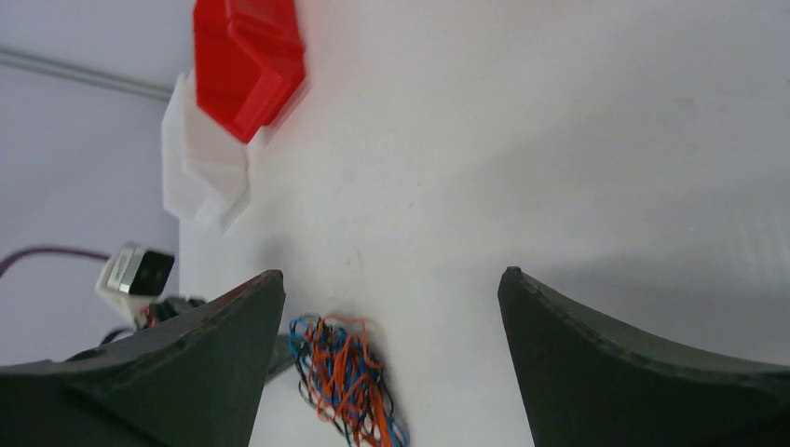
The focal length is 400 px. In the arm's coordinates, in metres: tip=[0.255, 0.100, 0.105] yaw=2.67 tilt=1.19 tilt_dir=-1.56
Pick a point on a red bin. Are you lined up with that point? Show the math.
Red bin: pixel (248, 41)
Going straight down, the gripper lands at: (533, 270)
Error right in the image ≈ -0.244 m
Error up in the image ≈ 0.208 m
Image right, in the arm's axes = (cos(yaw), sin(yaw)) = (cos(2.67), sin(2.67)) = (-0.891, 0.454)
Image up, in the arm's axes = (-sin(yaw), cos(yaw)) = (-0.454, -0.891)
Move = error right × image right + error up × image up = -0.244 × (-0.891, 0.454) + 0.208 × (-0.454, -0.891) = (0.123, -0.296) m
Target = tip + move = (0.255, 0.100) + (0.123, -0.296) = (0.378, -0.196) m
Length of the move = √(0.123² + (-0.296)²) = 0.321 m
Lined up (within 0.02 m)? 0.321 ≥ 0.02, so no
